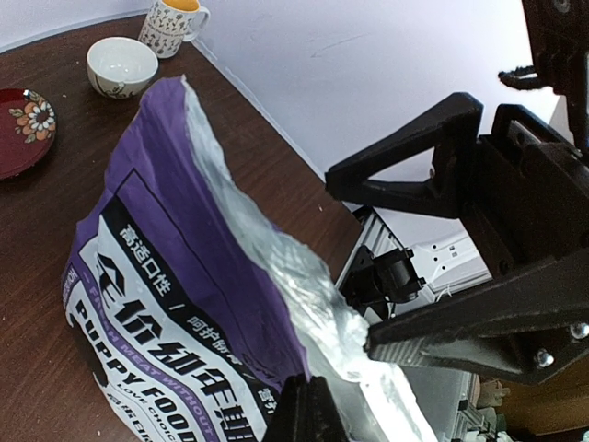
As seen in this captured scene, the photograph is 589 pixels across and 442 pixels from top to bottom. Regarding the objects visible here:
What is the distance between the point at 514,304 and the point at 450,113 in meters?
0.087

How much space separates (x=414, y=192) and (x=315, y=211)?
0.458 metres

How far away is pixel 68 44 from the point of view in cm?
37.6

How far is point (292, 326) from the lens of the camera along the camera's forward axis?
95 mm

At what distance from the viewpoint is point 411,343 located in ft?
0.253

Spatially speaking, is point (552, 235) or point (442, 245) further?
point (442, 245)

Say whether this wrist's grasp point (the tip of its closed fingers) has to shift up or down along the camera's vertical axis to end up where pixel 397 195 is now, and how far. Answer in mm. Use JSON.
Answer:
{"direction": "up", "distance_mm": 69}

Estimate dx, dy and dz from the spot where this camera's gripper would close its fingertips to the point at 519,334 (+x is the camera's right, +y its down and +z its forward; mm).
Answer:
(80, -14, -1)

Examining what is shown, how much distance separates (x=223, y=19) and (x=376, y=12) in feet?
1.127

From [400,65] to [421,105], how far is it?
0.086 meters

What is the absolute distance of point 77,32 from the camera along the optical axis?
394 mm

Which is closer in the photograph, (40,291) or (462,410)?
(40,291)

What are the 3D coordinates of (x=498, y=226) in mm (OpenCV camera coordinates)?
(92, -1, 126)

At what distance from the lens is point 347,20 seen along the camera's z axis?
0.492 metres

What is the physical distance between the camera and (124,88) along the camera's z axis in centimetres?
37.2

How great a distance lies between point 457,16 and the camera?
408 millimetres

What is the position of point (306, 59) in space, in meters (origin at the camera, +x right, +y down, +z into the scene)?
(0.006, -0.350, 0.572)

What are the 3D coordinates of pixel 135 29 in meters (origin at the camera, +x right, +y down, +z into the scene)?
(-0.349, -0.419, 0.488)

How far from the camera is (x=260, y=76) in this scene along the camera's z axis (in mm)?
633

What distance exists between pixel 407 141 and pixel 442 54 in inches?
19.38

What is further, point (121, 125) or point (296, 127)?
point (296, 127)

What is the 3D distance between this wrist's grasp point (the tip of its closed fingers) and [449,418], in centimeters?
73.8

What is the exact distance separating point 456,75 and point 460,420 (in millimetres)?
793

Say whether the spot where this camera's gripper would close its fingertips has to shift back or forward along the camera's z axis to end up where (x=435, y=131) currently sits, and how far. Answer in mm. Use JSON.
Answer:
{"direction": "forward", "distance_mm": 24}

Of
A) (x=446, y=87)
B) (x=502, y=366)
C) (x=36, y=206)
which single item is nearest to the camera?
(x=502, y=366)

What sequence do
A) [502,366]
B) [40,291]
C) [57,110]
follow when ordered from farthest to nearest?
[57,110], [40,291], [502,366]

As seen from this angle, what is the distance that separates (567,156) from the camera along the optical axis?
0.086 metres
